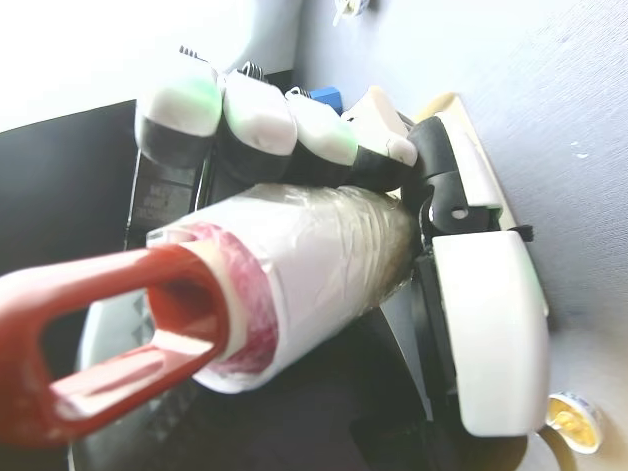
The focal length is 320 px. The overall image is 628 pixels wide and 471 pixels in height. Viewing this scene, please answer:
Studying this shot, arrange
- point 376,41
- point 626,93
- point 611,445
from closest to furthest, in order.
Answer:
point 626,93
point 611,445
point 376,41

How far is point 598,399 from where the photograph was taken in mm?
190

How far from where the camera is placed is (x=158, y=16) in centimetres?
31.0

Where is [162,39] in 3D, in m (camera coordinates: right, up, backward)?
(-0.156, 0.202, -0.329)

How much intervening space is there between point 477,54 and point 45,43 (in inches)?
14.01

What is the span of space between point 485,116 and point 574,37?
0.208ft

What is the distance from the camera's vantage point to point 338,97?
369 millimetres

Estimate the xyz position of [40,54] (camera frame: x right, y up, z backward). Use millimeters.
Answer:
(-249, 166, -282)

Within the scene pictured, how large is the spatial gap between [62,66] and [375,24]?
296 mm

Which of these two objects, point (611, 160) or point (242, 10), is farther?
point (242, 10)

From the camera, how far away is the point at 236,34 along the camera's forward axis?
0.36 meters

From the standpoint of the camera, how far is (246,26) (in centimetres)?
36.0

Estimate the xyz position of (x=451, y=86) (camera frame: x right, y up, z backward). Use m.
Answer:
(0.095, 0.103, -0.220)

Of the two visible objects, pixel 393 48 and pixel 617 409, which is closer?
pixel 617 409

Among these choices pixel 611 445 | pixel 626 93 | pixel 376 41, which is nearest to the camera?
pixel 626 93

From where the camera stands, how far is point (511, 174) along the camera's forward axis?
0.20 meters

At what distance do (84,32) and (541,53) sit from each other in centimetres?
36.5

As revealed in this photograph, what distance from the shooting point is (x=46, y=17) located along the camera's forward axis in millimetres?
265

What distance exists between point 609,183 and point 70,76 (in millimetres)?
439

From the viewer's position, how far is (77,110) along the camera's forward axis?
343 mm

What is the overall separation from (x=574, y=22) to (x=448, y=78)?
0.08m

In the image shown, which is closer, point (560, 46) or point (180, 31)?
point (560, 46)

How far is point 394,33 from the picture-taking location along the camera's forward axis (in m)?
0.25
